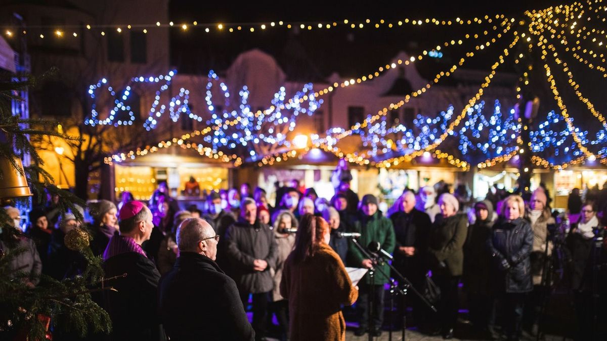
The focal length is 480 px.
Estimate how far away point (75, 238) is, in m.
2.79
